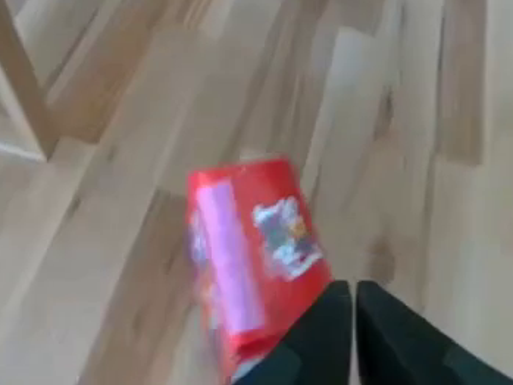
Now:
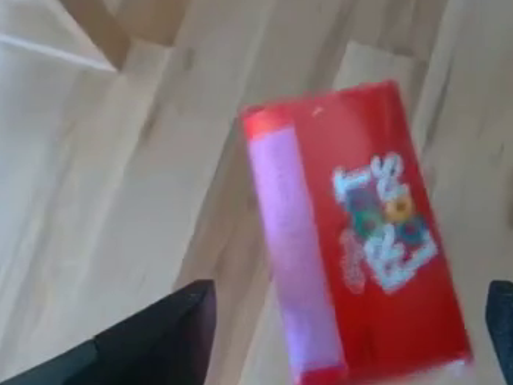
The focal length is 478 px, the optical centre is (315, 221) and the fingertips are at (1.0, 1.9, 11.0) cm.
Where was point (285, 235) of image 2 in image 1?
[224, 247]
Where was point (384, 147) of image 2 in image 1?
[286, 194]
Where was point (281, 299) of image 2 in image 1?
[222, 288]
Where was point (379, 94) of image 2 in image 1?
[281, 165]
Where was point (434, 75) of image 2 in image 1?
[309, 172]
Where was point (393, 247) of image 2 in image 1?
[294, 252]
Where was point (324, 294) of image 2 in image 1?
[252, 281]
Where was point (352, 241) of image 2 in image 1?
[268, 249]
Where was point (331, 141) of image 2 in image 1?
[252, 189]
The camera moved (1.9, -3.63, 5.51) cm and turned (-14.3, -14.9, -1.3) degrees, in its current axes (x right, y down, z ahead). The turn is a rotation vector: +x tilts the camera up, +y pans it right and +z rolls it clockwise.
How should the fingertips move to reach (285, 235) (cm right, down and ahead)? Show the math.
In image 1: (224, 247)
Lens distortion: small
With the camera's turn undone = (224, 247) rotated by (14.3, 14.9, 1.3) degrees = (350, 126)
Disparity in y = 126 - 235 = -109 px
Pixels from centre = 126 - 221 = -95 px
Depth = (focal length * move down - pixels from centre * move ahead) / disparity = (478 * (-3.63) - (-95) * 5.51) / (-109) = (-1735.14 - (-523.45)) / (-109) = -1211.69 / (-109) = 11.1 cm
Right of the camera = (x - centre x) * depth / focal length = (285 - 315) * 11.1 / 478 = -0.7 cm
Down from the camera = (y - centre y) * depth / focal length = (235 - 221) * 11.1 / 478 = 0.3 cm
Offset = (right, down, depth) - fingertips = (-0.7, 0.3, 11.1) - (1.0, 1.9, 11.0) = (-1.7, -1.6, 0.1) cm
If I closed now, would that point be between the fingertips? maybe
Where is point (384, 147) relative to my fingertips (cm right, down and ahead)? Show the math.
In image 1: (286, 194)
Lens distortion: small
With the camera's turn undone = (286, 194) rotated by (14.3, 14.9, 1.3) degrees = (416, 68)
Disparity in y = 68 - 147 = -79 px
Pixels from centre = 68 - 221 = -153 px
Depth = (focal length * move down - pixels from centre * move ahead) / disparity = (478 * (-3.63) - (-153) * 5.51) / (-79) = (-1735.14 - (-843.03)) / (-79) = -892.11 / (-79) = 11.3 cm
Right of the camera = (x - centre x) * depth / focal length = (384 - 315) * 11.3 / 478 = 1.6 cm
Down from the camera = (y - centre y) * depth / focal length = (147 - 221) * 11.3 / 478 = -1.7 cm
Offset = (right, down, depth) - fingertips = (1.6, -1.7, 11.3) - (1.0, 1.9, 11.0) = (0.6, -3.6, 0.3) cm
If I closed now, would that point be between the fingertips? no
